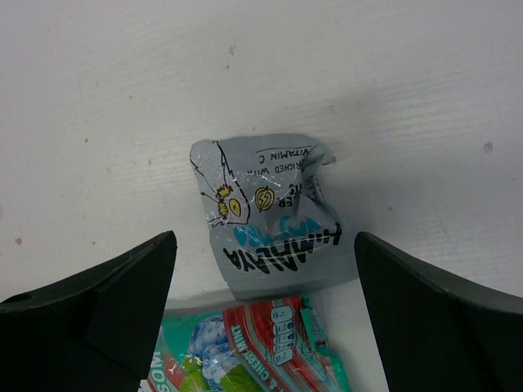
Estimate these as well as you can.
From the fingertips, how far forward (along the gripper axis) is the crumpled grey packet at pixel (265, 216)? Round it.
Around 2cm

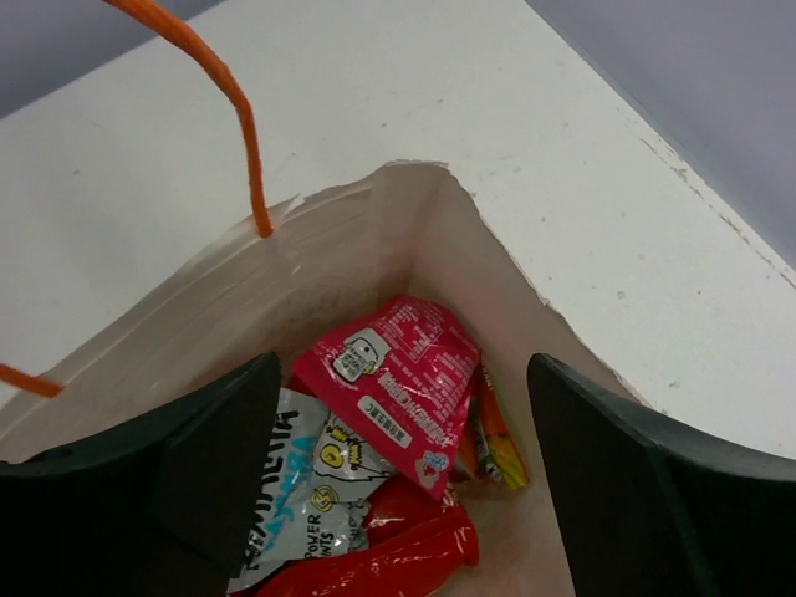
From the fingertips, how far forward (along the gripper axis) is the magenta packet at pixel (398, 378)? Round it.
Around 4cm

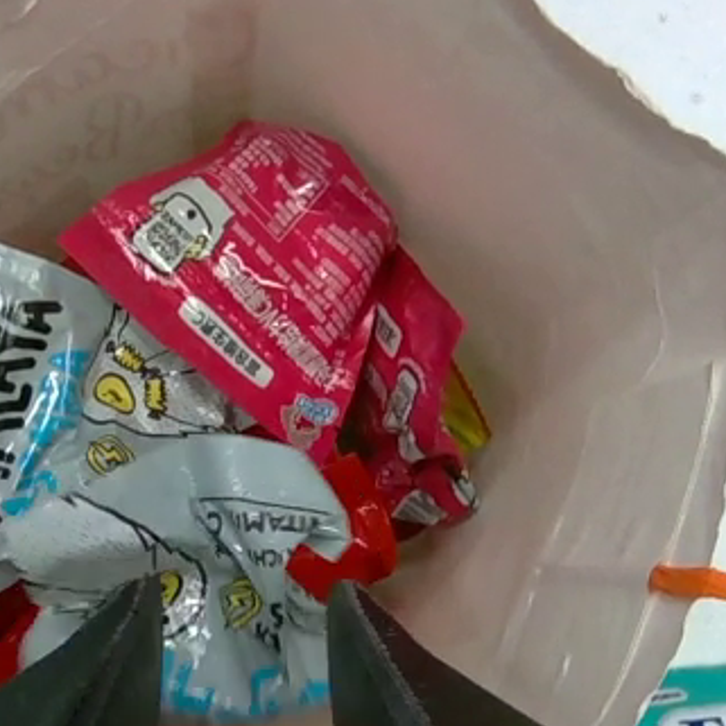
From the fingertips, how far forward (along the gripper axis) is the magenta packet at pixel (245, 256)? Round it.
Around 12cm

